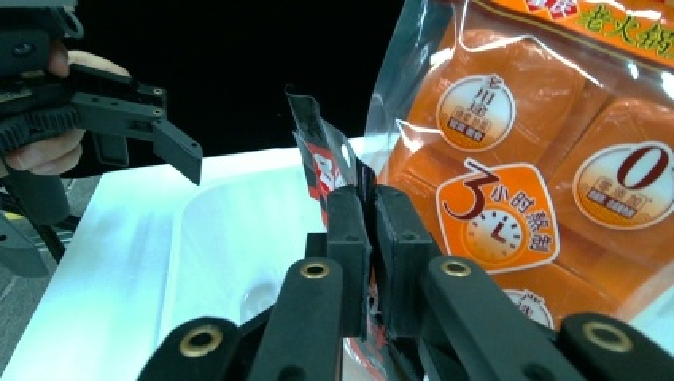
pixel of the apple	Not in frame
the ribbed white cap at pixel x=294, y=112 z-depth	Not found
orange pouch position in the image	x=509, y=183
